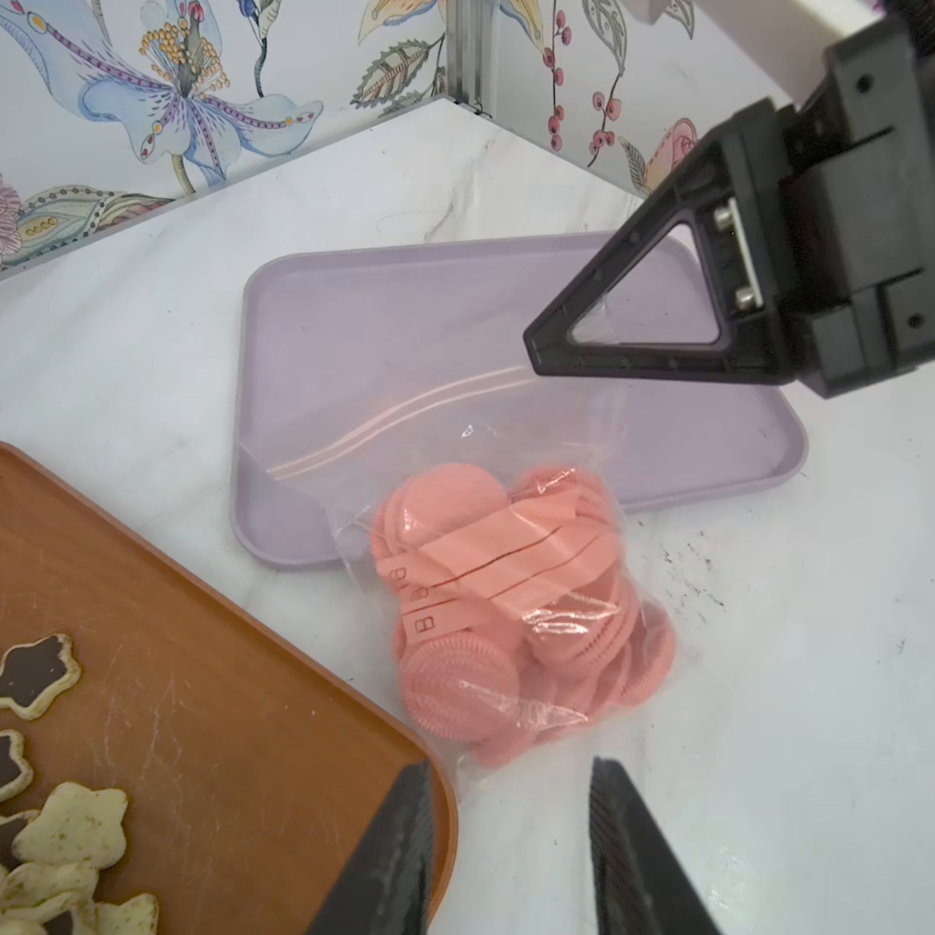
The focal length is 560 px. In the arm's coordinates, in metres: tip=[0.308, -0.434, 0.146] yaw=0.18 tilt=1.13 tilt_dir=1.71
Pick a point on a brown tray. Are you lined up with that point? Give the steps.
Brown tray: at (251, 755)
Spot straight below the gripper: (484, 871)
Error right in the image: about -0.090 m
Error up in the image: about 0.034 m
Image right, in the arm's axes = (cos(yaw), sin(yaw)) = (cos(0.18), sin(0.18)) = (0.984, 0.179)
Image up, in the arm's axes = (-sin(yaw), cos(yaw)) = (-0.179, 0.984)
Move = error right * image right + error up * image up = -0.090 * (0.984, 0.179) + 0.034 * (-0.179, 0.984) = (-0.095, 0.017) m
Target = tip + move = (0.308, -0.434) + (-0.095, 0.017) = (0.213, -0.417) m
Length of the move = sqrt((-0.095)^2 + 0.017^2) = 0.097 m
Lined up (within 0.02 m)? 0.097 >= 0.02, so no
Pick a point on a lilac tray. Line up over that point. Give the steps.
Lilac tray: at (333, 310)
Spot straight below the gripper: (484, 871)
Error right in the image: about -0.105 m
Error up in the image: about 0.277 m
Image right, in the arm's axes = (cos(yaw), sin(yaw)) = (cos(0.18), sin(0.18)) = (0.984, 0.179)
Image up, in the arm's axes = (-sin(yaw), cos(yaw)) = (-0.179, 0.984)
Move = error right * image right + error up * image up = -0.105 * (0.984, 0.179) + 0.277 * (-0.179, 0.984) = (-0.153, 0.254) m
Target = tip + move = (0.308, -0.434) + (-0.153, 0.254) = (0.155, -0.180) m
Length of the move = sqrt((-0.153)^2 + 0.254^2) = 0.297 m
Lined up before moving (within 0.02 m)? 0.297 >= 0.02, so no
